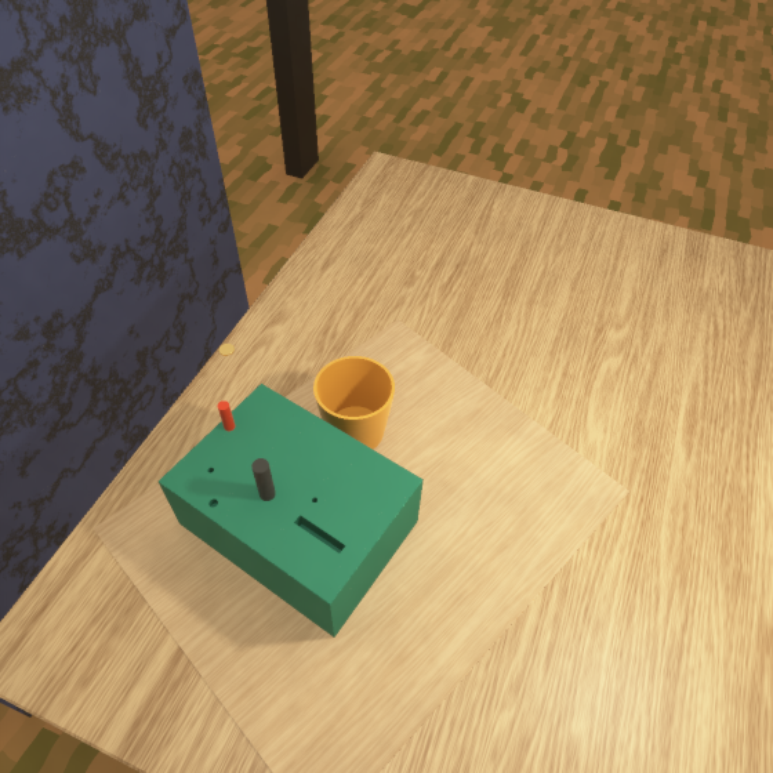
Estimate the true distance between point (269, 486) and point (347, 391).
0.179 m.

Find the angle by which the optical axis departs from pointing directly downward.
39°.

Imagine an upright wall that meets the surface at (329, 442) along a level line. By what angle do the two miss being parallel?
90°.

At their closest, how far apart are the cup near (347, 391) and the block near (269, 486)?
0.012 m.

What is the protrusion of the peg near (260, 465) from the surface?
0.045 m.

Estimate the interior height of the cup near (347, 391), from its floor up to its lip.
0.069 m.

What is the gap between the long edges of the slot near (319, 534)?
0.008 m.

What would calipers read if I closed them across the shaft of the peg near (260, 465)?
0.014 m.

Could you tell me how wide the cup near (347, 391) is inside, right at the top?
0.073 m.

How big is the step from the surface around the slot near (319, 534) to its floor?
0.016 m.

